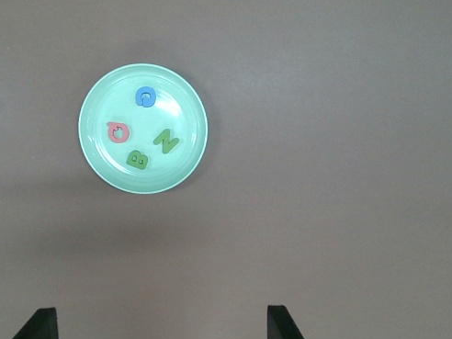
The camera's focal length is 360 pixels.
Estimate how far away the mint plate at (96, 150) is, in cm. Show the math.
True span: about 20.0 cm
Edge pixels: (143, 63), (143, 194)
Span in pixels = 194 - 63 = 131 px
Distance from the camera = focal length * true span / span in pixels = 360 * 20.0 / 131 = 55.0 cm
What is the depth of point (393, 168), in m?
0.57
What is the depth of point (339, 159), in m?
0.57
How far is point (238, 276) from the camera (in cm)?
60.8
